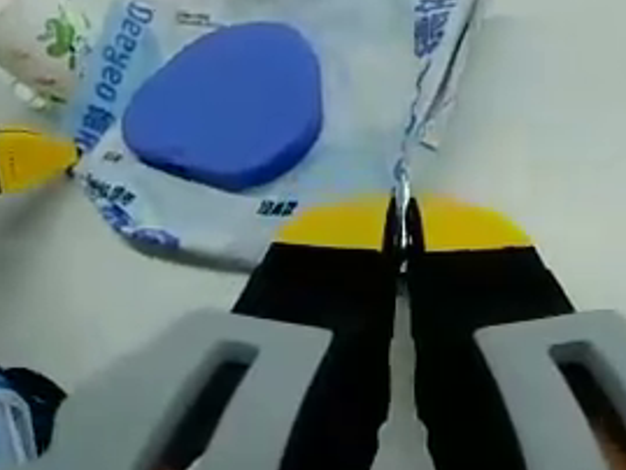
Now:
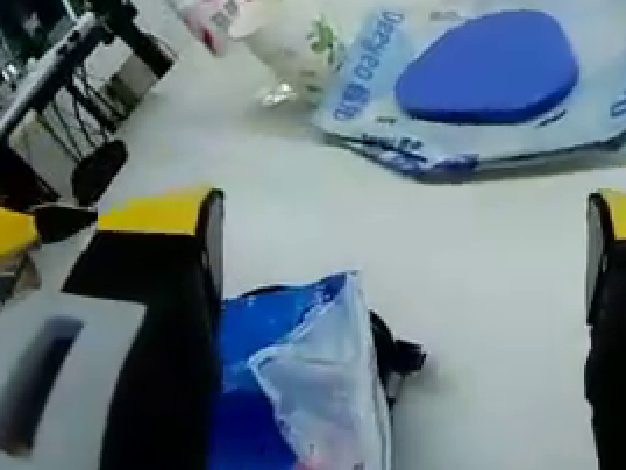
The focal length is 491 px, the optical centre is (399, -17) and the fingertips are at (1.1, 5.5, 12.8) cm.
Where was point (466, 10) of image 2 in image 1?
[218, 14]
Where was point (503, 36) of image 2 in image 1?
[246, 58]
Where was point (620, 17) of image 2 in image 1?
[395, 53]
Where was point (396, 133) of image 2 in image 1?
[114, 178]
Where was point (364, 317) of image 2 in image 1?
[18, 434]
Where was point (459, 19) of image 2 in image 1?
[210, 26]
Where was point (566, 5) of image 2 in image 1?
[328, 22]
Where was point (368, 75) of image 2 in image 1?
[111, 94]
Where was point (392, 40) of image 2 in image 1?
[138, 47]
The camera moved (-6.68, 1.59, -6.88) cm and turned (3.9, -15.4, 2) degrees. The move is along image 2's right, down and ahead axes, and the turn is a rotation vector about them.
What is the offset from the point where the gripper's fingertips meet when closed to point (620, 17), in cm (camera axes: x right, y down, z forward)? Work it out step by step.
Same point in image 1: (395, 53)
Lens distortion: too large to triangulate
Depth: about 22.6 cm
Right of the camera: about 11.0 cm
Down from the camera: about 1.7 cm
From the fingertips = (right, down, depth) - fingertips = (11.0, 1.7, 22.6) - (1.1, 5.5, 12.8) = (9.9, -3.8, 9.8) cm
Would closing now pinch that exact spot? no
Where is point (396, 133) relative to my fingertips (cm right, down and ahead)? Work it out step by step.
Same point in image 1: (114, 178)
Lens distortion: too large to triangulate
Depth: about 25.9 cm
Right of the camera: about -0.1 cm
Down from the camera: about 8.2 cm
From the fingertips = (right, down, depth) - fingertips = (-0.1, 8.2, 25.9) - (1.1, 5.5, 12.8) = (-1.2, 2.7, 13.1) cm
Would closing now pinch that exact spot? no
